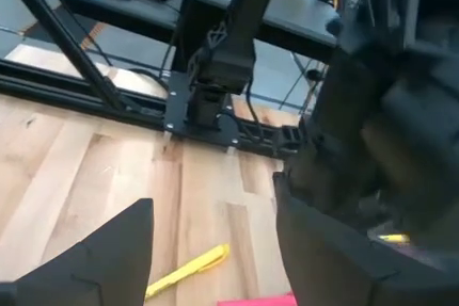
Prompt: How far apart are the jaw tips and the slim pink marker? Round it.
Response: 0.31m

